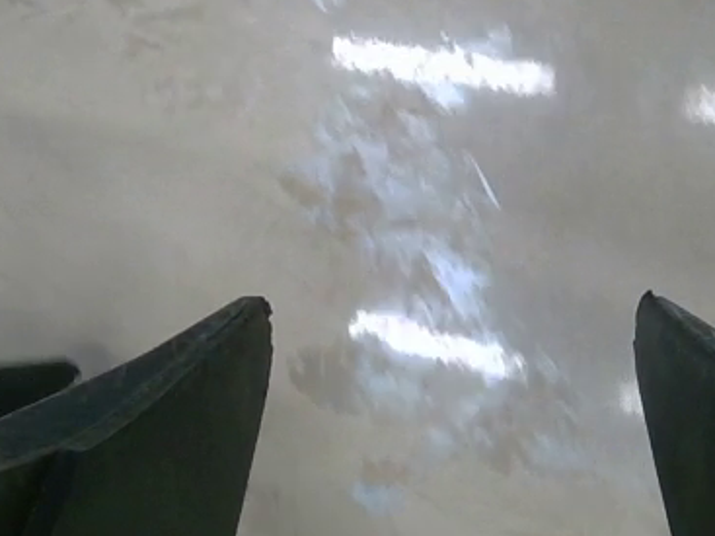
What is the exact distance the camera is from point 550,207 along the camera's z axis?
277 mm

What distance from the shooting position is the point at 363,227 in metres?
0.32

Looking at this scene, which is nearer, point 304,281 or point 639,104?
point 639,104

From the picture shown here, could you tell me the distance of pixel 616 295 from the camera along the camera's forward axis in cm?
26.9

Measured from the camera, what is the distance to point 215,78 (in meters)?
0.34

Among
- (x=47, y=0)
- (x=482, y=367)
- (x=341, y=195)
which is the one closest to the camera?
(x=482, y=367)

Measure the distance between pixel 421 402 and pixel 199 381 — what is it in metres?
0.21

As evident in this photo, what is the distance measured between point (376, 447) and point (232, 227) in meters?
0.11

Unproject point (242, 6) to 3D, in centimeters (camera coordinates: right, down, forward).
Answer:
(-4.9, -11.3, 33.2)

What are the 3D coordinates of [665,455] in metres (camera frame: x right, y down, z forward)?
(0.052, 0.032, 0.126)

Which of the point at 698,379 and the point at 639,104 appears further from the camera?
the point at 639,104

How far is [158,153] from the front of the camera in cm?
36.2

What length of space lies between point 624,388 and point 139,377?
0.688 feet

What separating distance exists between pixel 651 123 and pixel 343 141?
0.404 feet

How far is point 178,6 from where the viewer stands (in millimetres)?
348

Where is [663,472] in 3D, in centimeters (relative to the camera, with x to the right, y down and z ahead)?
(5.2, 3.5, 12.7)

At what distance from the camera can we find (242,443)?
0.449 feet

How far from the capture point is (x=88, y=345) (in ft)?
1.30

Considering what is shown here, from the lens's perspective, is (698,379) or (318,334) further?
(318,334)

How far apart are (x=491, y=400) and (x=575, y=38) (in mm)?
140

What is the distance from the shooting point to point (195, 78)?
13.68 inches

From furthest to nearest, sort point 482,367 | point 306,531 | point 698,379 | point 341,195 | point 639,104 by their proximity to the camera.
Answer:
point 306,531, point 341,195, point 482,367, point 639,104, point 698,379

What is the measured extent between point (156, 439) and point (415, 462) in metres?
0.23
